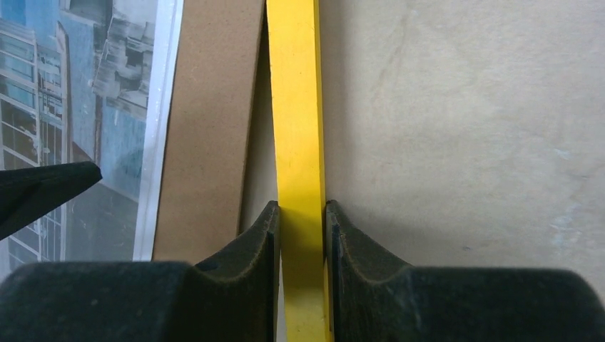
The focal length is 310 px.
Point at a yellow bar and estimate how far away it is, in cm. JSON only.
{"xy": [292, 14], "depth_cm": 12.1}
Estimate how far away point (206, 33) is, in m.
0.153
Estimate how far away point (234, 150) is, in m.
0.160
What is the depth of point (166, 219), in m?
0.182
